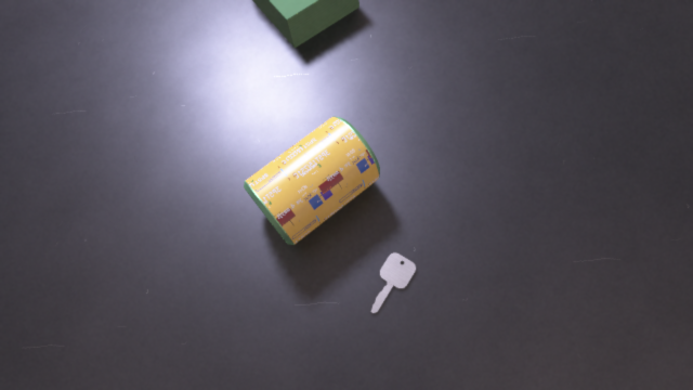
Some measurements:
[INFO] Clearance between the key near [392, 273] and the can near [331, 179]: 6.3 cm
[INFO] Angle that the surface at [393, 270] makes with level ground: 0°
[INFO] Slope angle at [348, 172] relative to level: 46°
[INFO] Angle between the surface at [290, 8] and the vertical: 90°
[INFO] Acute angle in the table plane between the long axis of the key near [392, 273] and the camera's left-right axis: 57°
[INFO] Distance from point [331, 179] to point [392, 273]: 10.7 cm
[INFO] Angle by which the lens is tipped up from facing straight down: 22°
